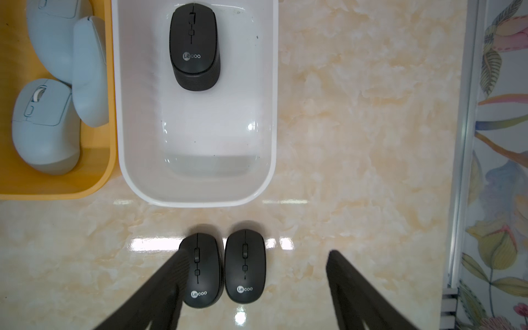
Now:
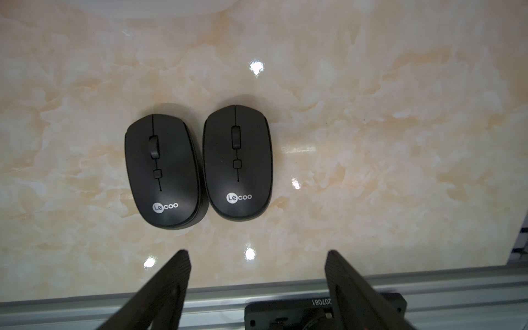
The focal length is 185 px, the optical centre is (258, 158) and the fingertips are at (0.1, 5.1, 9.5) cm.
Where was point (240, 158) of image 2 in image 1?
[247, 264]
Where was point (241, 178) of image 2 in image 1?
[247, 277]
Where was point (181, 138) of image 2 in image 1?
[212, 249]
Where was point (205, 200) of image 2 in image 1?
[221, 289]
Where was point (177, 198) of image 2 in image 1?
[207, 288]
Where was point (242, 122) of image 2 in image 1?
[249, 242]
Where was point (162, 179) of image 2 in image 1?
[199, 276]
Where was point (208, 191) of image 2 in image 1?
[225, 284]
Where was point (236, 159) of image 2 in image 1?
[244, 265]
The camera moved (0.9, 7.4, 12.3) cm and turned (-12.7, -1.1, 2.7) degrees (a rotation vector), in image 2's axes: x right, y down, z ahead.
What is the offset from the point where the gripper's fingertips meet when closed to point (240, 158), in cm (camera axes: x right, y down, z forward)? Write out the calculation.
In image 1: (247, 264)
Lens distortion: small, but non-square pixels can throw off triangulation
Depth ≈ 14.5 cm
Right of the camera = (x − centre x) × depth / focal length = (240 − 258) × 14.5 / 185 = -1.4 cm
Down from the camera = (y − centre y) × depth / focal length = (158 − 158) × 14.5 / 185 = 0.0 cm
Offset = (right, down, depth) − fingertips = (-1.4, 0.0, 14.5) − (0.1, 5.1, 9.5) = (-1.5, -5.1, 5.0) cm
If I closed now, would that point be between the fingertips? no
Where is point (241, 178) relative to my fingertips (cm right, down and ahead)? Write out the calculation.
In image 1: (247, 277)
Lens distortion: small, but non-square pixels can throw off triangulation
Depth ≈ 14.6 cm
Right of the camera ≈ -1.3 cm
Down from the camera ≈ 1.4 cm
Offset = (right, down, depth) − fingertips = (-1.3, 1.4, 14.6) − (0.1, 5.1, 9.5) = (-1.4, -3.7, 5.1) cm
If I closed now, would that point be between the fingertips? no
